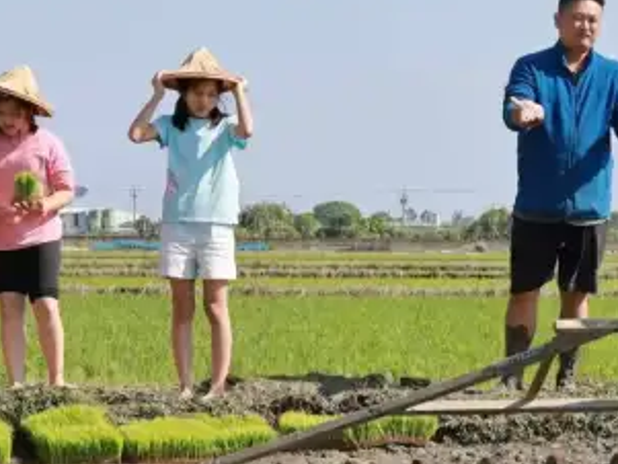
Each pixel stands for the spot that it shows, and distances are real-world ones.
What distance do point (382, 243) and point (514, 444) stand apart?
62.4 metres

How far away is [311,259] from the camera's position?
48.9 m

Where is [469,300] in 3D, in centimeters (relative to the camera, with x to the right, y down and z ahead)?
(197, 84, 2529)

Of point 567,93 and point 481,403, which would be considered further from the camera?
point 567,93

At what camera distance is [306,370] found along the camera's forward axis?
479 inches

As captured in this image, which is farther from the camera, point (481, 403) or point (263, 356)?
point (263, 356)

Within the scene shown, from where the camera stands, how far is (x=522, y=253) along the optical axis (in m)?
10.2

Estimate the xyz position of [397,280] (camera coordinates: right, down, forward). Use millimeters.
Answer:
(1492, 814, 34852)

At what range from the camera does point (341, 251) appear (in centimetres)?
6295

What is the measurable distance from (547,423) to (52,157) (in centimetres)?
276

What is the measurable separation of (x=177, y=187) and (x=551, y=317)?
10.6m

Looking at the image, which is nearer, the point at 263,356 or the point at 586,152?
the point at 586,152

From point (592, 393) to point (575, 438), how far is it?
0.80 ft

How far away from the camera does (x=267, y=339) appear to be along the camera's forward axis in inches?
595

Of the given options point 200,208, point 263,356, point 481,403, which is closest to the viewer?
point 481,403

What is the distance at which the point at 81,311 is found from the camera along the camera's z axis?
65.2 ft

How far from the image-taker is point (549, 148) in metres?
10.2

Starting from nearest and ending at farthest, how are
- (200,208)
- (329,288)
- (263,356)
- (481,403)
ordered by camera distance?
(481,403) < (200,208) < (263,356) < (329,288)

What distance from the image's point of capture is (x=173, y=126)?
1012 cm

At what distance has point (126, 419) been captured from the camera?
9.57m

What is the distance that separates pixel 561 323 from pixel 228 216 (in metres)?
3.00

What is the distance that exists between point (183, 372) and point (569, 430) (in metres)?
1.90

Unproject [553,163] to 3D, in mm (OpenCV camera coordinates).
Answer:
(1207, -340, 10190)
